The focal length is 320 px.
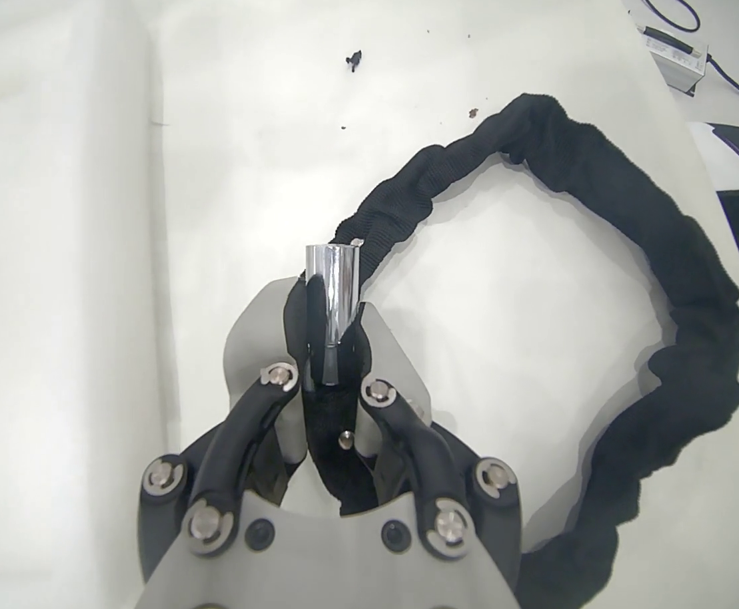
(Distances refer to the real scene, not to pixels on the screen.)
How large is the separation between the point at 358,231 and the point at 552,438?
0.120m

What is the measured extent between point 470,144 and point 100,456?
0.190m

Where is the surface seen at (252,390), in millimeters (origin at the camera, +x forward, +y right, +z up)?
(78, -30, -22)

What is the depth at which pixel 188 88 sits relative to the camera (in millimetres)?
172

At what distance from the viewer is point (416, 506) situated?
0.062 meters

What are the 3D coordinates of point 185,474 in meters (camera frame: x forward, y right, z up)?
(0.064, -0.040, -0.037)

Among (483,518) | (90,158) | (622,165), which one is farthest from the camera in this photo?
(622,165)

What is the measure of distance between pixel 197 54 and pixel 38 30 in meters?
0.084

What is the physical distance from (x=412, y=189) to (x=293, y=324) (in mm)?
84

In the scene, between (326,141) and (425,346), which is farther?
(326,141)

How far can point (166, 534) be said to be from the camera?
5.5 cm

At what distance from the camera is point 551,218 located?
164 mm

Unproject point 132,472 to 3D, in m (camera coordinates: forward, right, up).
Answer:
(0.103, -0.087, -0.062)

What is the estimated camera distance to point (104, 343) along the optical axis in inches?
4.08

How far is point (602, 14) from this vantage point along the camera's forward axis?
0.202 metres

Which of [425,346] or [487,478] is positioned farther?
[425,346]

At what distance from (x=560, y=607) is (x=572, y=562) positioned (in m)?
0.015

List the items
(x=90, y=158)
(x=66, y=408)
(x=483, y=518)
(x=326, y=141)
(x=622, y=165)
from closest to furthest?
(x=483, y=518) → (x=66, y=408) → (x=90, y=158) → (x=622, y=165) → (x=326, y=141)

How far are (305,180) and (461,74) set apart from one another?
0.359ft

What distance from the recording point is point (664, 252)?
0.143 metres

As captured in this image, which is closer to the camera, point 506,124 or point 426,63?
point 506,124

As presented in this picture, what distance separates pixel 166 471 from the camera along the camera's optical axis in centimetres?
6.3

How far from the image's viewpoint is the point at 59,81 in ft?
0.415
